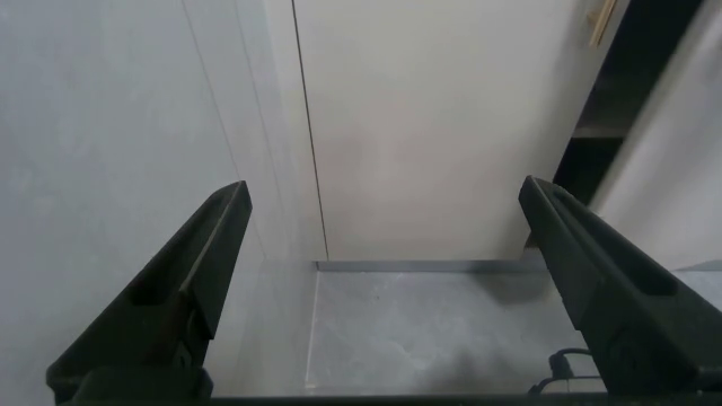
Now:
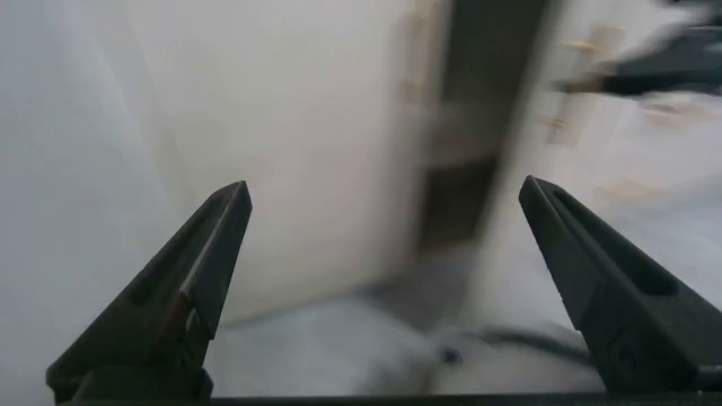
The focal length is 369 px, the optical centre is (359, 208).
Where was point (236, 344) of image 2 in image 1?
[323, 286]
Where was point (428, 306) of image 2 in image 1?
[531, 305]
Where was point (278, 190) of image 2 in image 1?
[401, 130]
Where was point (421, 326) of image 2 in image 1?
[519, 324]
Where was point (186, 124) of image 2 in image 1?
[329, 36]
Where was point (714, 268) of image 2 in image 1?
out of view
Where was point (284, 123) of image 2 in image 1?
[426, 52]
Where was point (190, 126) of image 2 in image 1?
[331, 39]
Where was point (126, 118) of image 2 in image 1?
[276, 18]
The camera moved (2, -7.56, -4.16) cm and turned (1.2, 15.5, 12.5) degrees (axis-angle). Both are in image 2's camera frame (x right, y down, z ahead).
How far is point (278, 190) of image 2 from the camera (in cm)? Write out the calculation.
Match in image 1: (401, 130)
Lens distortion: small
With the camera's turn undone = (401, 130) rotated by (-1.2, -15.5, -12.5) degrees = (284, 141)
Shift in y = 141 - 190 = -49 px
Pixels from centre = 141 - 208 = -67 px
Depth = (focal length * move down - pixels from centre * move ahead) / shift = (369 * (-7.56) - (-67) * (-4.16)) / (-49) = (-2789.64 - 278.72) / (-49) = -3068.36 / (-49) = 62.6 cm
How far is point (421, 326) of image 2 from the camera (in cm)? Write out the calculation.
Match in image 1: (519, 324)
Lens distortion: small
With the camera's turn undone = (519, 324) rotated by (-1.2, -15.5, -12.5) degrees = (432, 298)
Shift in y = 298 - 326 = -28 px
Pixels from centre = 298 - 208 = 90 px
Depth = (focal length * move down - pixels from centre * move ahead) / shift = (369 * (-7.56) - 90 * (-4.16)) / (-28) = (-2789.64 - (-374.4)) / (-28) = -2415.24 / (-28) = 86.3 cm
